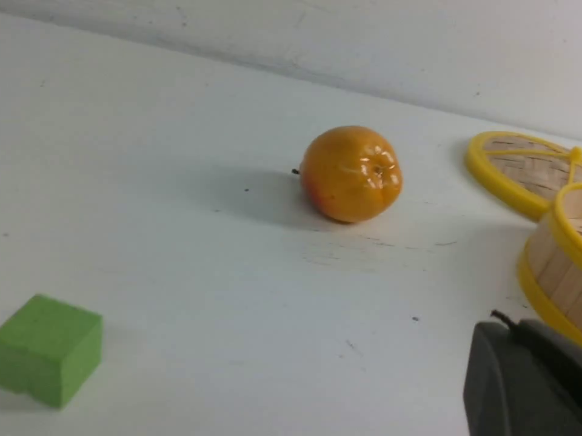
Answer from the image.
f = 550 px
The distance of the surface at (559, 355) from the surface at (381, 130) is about 22.9 in.
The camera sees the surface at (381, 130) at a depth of 26.0 in.
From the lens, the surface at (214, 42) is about 27.8 in away.
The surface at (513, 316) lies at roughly 16.0 in from the camera.
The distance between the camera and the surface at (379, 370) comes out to 12.8 in.
